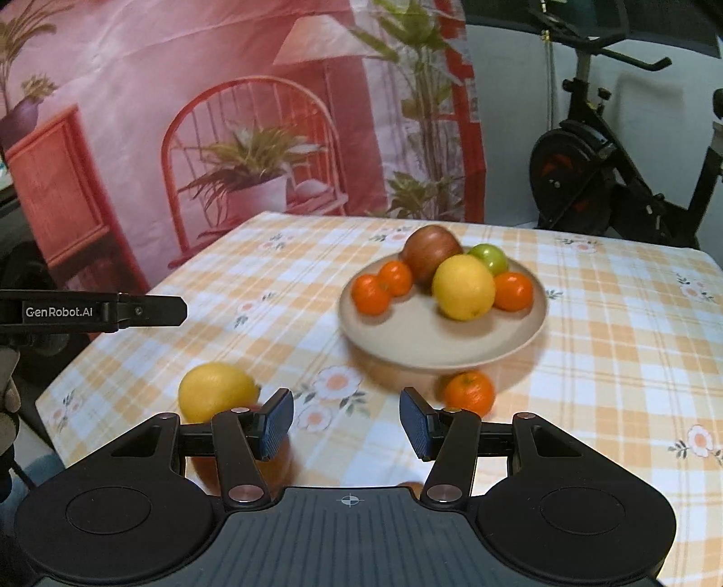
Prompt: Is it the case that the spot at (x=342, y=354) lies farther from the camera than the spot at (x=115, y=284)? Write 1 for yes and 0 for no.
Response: 0

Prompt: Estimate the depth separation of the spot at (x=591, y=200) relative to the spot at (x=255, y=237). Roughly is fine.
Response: Approx. 0.38 m

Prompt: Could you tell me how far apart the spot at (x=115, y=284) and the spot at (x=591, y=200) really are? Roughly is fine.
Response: Approx. 1.52 m

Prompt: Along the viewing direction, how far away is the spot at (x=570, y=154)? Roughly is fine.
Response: Approx. 0.96 m

